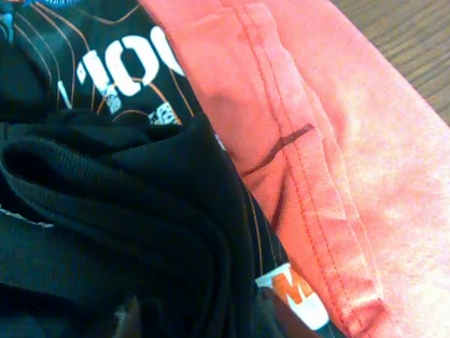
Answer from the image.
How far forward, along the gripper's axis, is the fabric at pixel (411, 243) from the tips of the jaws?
6.2 cm in the pointing direction.
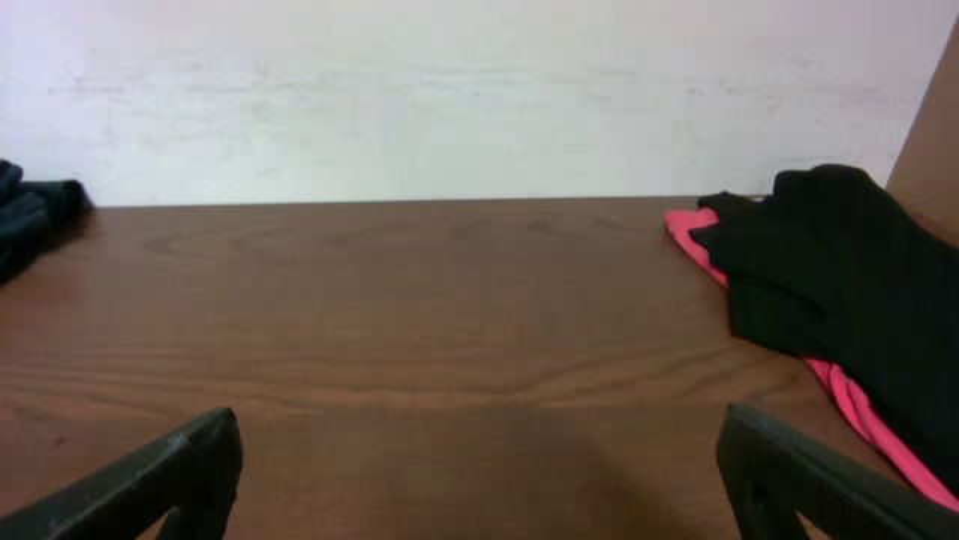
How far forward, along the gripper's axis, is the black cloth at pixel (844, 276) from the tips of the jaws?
27.9 cm in the pointing direction.
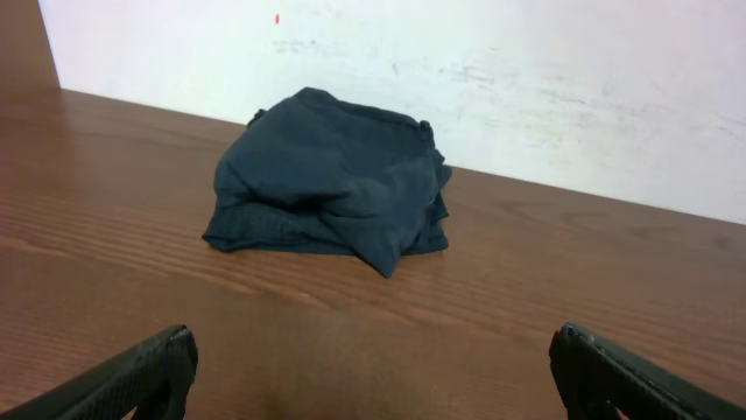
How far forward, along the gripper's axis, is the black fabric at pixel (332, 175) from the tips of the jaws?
25.4 cm in the pointing direction.
